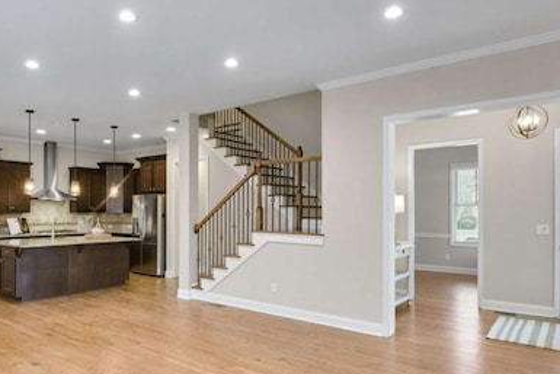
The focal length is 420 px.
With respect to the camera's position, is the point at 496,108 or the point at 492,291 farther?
the point at 492,291

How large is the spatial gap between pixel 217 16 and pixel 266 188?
348cm

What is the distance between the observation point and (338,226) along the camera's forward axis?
5099 mm

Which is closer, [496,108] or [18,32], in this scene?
[18,32]

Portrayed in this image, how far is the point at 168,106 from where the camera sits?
243 inches

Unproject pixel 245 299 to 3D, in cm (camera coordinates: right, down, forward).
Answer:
(-51, 159, 579)

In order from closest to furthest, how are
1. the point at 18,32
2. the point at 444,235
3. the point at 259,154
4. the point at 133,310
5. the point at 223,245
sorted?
the point at 18,32, the point at 133,310, the point at 223,245, the point at 259,154, the point at 444,235

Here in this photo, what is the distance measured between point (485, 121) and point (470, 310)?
8.65 ft

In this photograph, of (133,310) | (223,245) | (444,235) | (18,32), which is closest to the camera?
(18,32)

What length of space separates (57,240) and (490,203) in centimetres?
668

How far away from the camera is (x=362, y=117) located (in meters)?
5.03

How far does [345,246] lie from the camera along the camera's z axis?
5.03m

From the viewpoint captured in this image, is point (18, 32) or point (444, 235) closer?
point (18, 32)

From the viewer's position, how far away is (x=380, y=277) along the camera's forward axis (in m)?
4.79

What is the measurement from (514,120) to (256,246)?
3.79m

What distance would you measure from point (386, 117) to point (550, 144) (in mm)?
2486

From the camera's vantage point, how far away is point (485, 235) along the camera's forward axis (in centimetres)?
622

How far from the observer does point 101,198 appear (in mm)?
9749

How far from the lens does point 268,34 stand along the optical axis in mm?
3782

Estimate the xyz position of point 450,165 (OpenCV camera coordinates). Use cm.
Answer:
(367, -44, 987)

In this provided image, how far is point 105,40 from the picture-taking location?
3.72 meters

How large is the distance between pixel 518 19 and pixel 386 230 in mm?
2209

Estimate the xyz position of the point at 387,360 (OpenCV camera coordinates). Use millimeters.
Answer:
(985, 1629, 3980)
